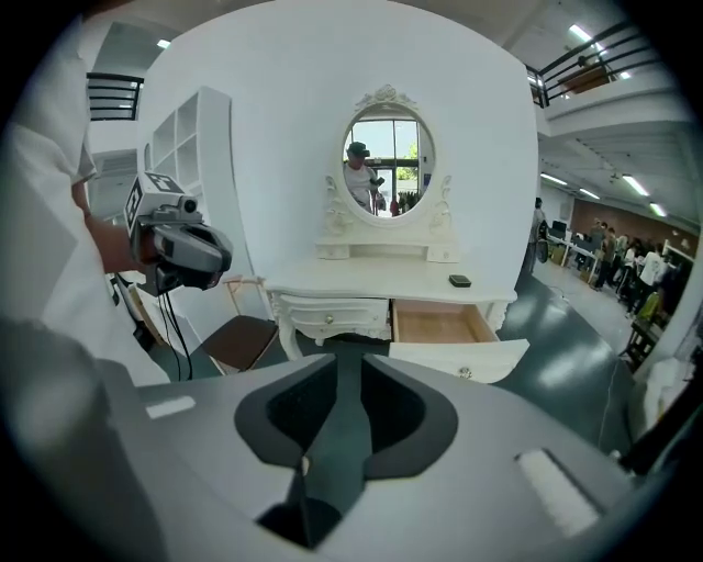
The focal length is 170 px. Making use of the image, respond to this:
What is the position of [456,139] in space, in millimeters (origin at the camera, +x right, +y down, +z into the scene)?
(513, -683, 592)

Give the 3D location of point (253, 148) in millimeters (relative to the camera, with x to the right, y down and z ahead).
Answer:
(-632, -835, 809)

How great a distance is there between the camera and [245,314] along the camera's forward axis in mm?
1179

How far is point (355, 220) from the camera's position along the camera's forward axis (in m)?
0.863

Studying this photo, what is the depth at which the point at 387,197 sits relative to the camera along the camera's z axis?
0.810 meters

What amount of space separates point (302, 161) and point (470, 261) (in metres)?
1.060

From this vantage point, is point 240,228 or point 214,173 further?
point 240,228

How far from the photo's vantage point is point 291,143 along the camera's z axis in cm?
75.8

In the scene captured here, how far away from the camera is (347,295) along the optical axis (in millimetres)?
585

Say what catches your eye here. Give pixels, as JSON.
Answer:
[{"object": "oval mirror", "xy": [387, 155]}]

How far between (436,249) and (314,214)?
27.10 inches

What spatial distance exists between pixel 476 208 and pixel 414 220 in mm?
345

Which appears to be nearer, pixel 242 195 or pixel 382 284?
pixel 382 284

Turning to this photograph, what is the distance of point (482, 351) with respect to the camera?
0.353m

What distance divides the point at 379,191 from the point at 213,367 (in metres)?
1.834

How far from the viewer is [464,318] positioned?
0.585 metres

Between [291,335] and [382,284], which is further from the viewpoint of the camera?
[291,335]

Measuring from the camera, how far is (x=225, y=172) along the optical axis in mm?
854
